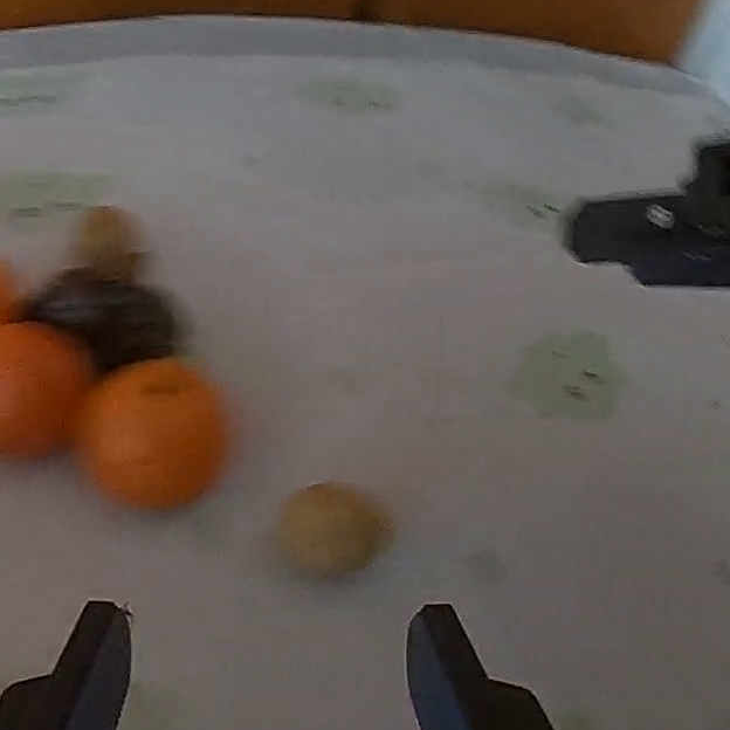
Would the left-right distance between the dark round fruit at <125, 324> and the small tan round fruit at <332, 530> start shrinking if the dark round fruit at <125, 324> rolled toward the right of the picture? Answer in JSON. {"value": "yes"}
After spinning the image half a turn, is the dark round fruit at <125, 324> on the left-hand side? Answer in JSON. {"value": "no"}
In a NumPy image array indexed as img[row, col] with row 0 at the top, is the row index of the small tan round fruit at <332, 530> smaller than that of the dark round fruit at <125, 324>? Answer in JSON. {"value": "no"}
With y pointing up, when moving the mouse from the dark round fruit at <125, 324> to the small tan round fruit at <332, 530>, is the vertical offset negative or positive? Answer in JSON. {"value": "negative"}
